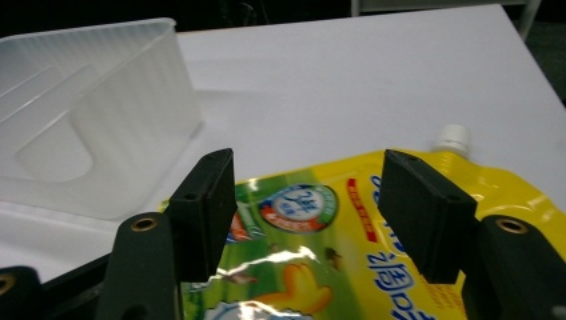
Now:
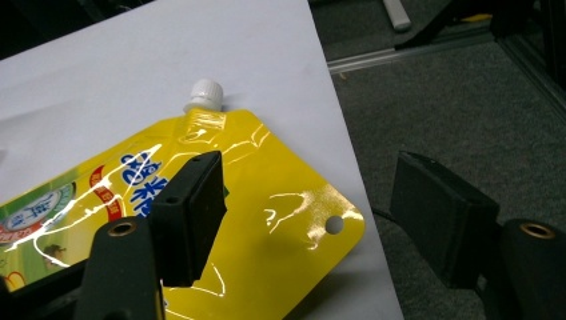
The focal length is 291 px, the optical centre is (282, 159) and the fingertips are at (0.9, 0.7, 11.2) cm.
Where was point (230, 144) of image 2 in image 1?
[500, 203]
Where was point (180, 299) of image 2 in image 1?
out of view
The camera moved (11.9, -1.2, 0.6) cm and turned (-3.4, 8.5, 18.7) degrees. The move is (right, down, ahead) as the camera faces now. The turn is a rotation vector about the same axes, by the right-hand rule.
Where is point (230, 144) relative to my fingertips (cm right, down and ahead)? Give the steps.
Same point in image 1: (500, 203)
Lens distortion: small
Without the rotation = (500, 203) rotated by (3.4, -8.5, -18.7) degrees = (439, 124)
Parallax in x = 439 - 230 = 209 px
Pixels from centre = 439 - 282 = 157 px
Depth = (focal length × move right - pixels from centre × move ahead) / parallax = (291 × 11.9 - 157 × 0.6) / 209 = (3462.9 - 94.2) / 209 = 3368.7 / 209 = 16.1 cm
Right of the camera = (x - centre x) × depth / focal length = (230 - 282) × 16.1 / 291 = -2.9 cm
Down from the camera = (y - centre y) × depth / focal length = (144 - 159) × 16.1 / 291 = -0.8 cm
Offset = (right, down, depth) - fingertips = (-2.9, -0.8, 16.1) - (0.9, 0.7, 11.2) = (-3.8, -1.5, 4.9) cm
Is that point where the fingertips would close? no
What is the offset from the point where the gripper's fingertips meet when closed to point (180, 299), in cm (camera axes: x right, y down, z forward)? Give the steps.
Same point in image 1: out of view, so can't triangulate
Depth by eye ≈ 12.1 cm
Right of the camera = (x - centre x) × depth / focal length = (180 - 282) × 12.1 / 291 = -4.2 cm
Down from the camera = (y - centre y) × depth / focal length = (299 - 159) × 12.1 / 291 = 5.8 cm
Offset = (right, down, depth) - fingertips = (-4.2, 5.8, 12.1) - (0.9, 0.7, 11.2) = (-5.1, 5.1, 0.9) cm
Is that point where the fingertips would close? no
